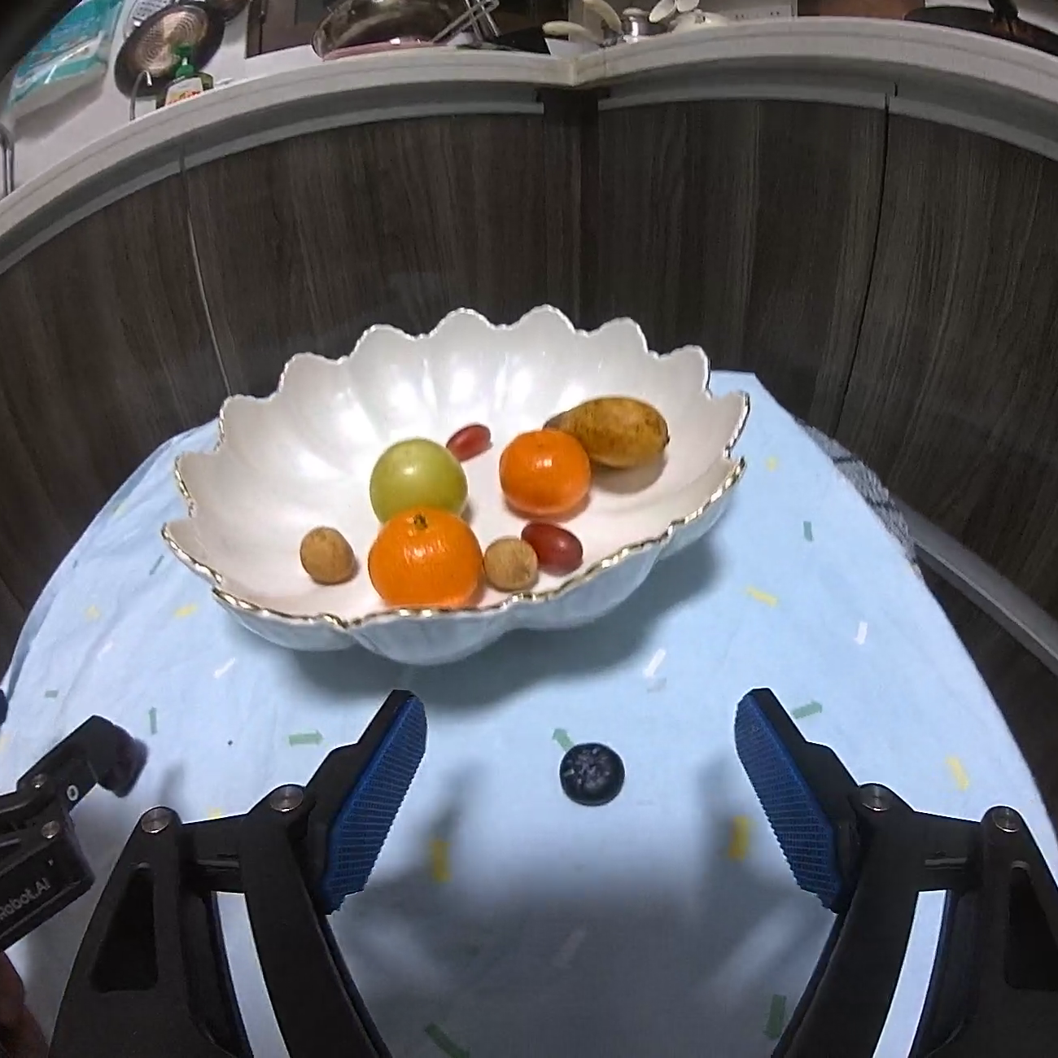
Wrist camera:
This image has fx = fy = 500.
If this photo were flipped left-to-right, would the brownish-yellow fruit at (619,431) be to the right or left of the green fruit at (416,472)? left
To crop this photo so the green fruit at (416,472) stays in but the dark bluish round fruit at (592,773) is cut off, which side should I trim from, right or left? right
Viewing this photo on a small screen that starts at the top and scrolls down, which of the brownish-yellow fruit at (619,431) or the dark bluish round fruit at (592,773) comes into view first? the brownish-yellow fruit
